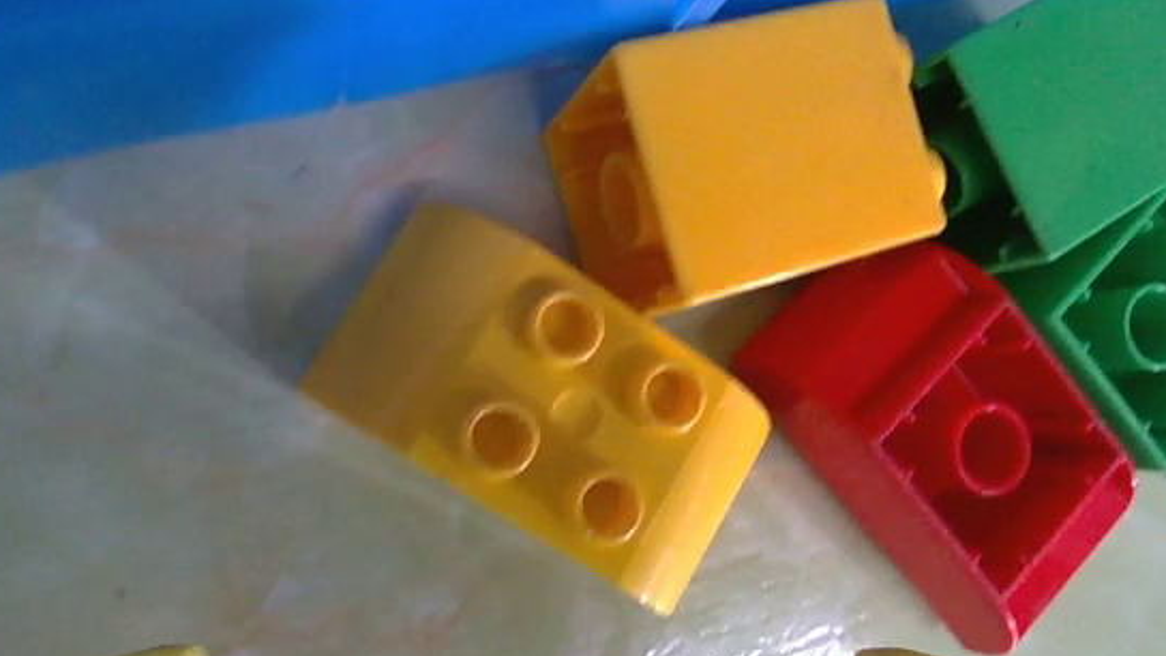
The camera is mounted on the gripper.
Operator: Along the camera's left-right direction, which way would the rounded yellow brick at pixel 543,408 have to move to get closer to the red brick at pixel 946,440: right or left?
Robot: right
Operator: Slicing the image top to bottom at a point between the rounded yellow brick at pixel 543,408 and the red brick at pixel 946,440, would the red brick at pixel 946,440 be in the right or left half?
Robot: right
